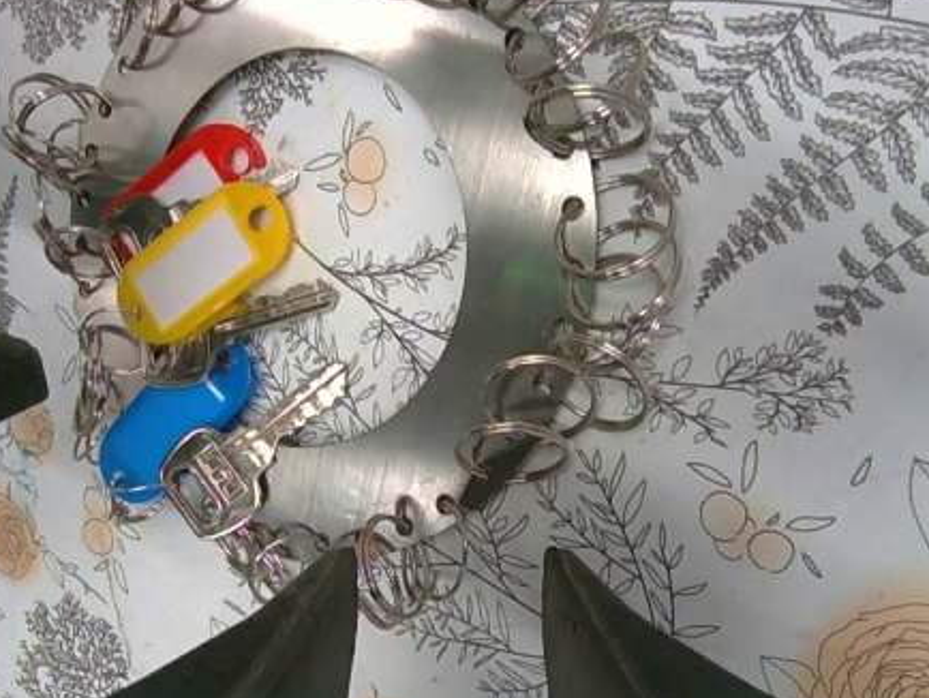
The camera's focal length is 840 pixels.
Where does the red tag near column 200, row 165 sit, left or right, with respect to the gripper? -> Left!
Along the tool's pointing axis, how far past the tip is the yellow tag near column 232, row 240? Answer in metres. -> Approximately 0.08 m.
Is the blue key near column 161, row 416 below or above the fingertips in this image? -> The blue key near column 161, row 416 appears above the fingertips in the image.
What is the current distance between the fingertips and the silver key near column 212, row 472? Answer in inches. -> Around 3 in, I'd say.
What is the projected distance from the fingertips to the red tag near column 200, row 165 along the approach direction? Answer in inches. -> Estimated 4 in.
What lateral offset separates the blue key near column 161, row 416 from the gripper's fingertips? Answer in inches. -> It's 3 in left.
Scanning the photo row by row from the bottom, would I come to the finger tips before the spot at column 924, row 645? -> No.
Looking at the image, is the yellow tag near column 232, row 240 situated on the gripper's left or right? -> Left for the yellow tag near column 232, row 240.
